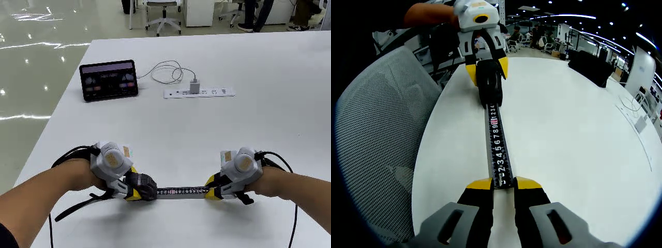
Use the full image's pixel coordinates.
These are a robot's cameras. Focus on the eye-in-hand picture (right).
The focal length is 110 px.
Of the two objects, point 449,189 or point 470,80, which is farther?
point 470,80

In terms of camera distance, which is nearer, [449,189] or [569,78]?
[449,189]

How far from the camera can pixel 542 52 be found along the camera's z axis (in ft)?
12.36

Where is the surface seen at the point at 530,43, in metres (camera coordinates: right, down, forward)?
(1.399, -3.970, 3.941)

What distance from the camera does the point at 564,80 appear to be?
0.31m

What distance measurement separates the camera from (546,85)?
0.28m

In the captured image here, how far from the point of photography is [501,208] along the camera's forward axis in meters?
0.10

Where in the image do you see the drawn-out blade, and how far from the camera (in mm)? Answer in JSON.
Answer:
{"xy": [497, 147], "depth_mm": 144}

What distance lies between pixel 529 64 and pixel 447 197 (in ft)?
1.65

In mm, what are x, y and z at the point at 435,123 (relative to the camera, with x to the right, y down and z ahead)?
(-133, -7, 197)

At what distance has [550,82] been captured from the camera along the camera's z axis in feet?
0.96

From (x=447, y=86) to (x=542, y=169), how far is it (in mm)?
340

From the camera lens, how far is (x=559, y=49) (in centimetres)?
336.8

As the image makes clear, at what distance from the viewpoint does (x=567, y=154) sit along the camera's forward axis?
0.14 metres

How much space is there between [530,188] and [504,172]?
4.4 centimetres

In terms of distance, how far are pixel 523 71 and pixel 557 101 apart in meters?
0.19

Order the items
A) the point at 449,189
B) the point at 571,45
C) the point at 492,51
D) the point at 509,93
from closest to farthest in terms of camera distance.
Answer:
the point at 449,189
the point at 492,51
the point at 509,93
the point at 571,45

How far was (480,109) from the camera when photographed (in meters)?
0.21
